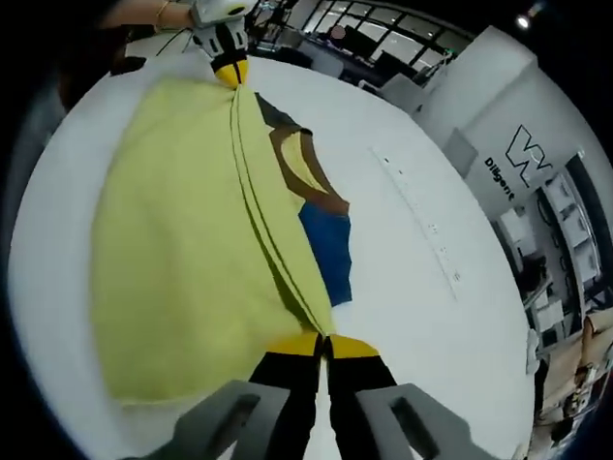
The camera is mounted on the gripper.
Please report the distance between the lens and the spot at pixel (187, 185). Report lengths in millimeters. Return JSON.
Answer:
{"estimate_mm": 144}
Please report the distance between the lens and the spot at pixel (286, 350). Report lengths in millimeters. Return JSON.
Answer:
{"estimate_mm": 85}
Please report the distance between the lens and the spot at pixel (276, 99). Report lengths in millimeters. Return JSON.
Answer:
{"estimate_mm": 293}
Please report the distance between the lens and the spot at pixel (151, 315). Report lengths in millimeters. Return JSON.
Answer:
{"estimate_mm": 90}
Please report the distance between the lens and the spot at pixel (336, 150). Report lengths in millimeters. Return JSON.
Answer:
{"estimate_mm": 267}
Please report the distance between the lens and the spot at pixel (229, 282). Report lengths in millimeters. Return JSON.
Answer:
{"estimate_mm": 122}
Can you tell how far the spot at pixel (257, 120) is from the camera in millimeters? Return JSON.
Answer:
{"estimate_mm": 221}
